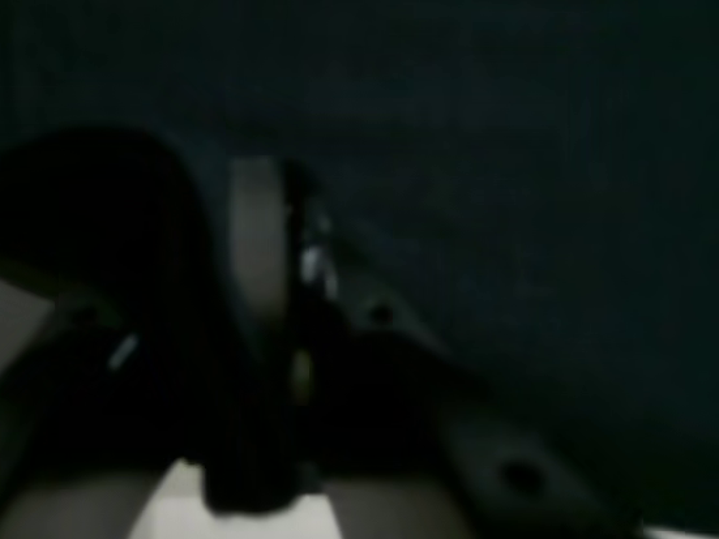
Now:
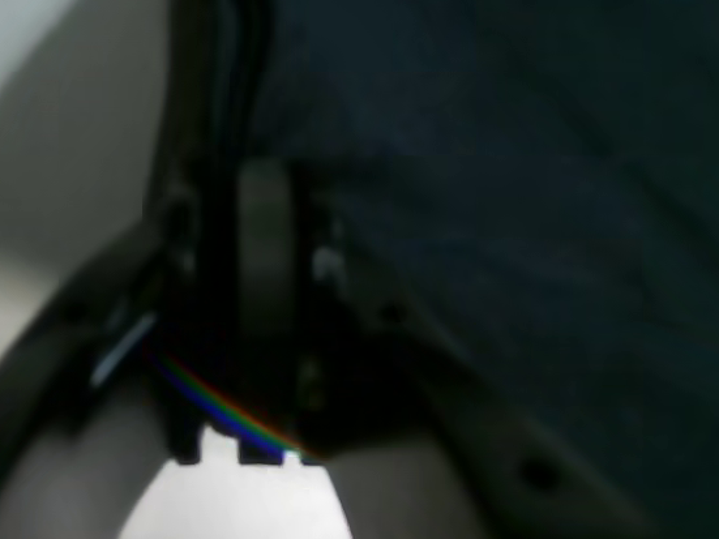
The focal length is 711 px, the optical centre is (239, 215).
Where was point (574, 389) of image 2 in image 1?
[449, 45]
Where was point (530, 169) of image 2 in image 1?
out of view
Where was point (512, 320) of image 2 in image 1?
out of view
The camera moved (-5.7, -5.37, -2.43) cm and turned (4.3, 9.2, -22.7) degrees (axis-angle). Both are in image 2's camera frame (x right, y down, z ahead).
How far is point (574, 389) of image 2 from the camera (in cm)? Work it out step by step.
Match in image 1: (449, 45)
Lens distortion: small
Without the rotation = (449, 45) rotated by (-4.3, -9.2, 22.7) degrees = (367, 172)
Parallax in y = 172 - 389 = -217 px
Pixels from centre = 172 - 215 = -43 px
Depth = (focal length · move down - pixels from centre · move ahead) / parallax = (711 · (-5.37) - (-43) · (-2.43)) / (-217) = (-3818.07 - 104.49) / (-217) = -3922.56 / (-217) = 18.1 cm
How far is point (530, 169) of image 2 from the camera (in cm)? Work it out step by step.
Match in image 1: out of view, so can't triangulate
Depth by eye ≈ 17.6 cm
